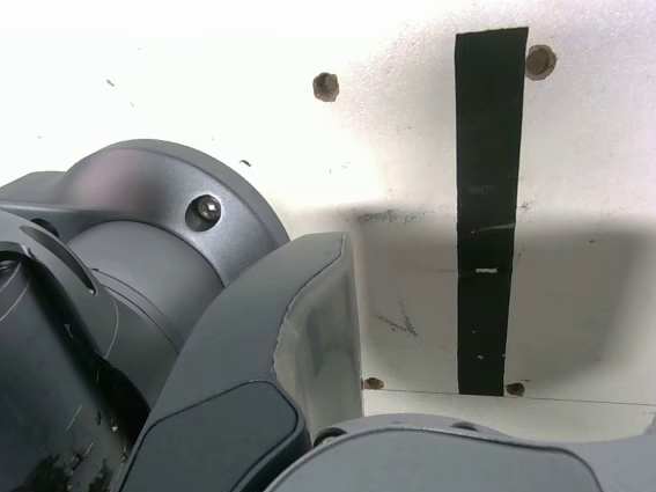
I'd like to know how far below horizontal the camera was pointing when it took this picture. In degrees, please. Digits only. 57
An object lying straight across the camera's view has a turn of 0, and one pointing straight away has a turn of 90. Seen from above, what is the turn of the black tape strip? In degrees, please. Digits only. 81
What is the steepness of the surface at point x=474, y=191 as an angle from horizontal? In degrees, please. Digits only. 1
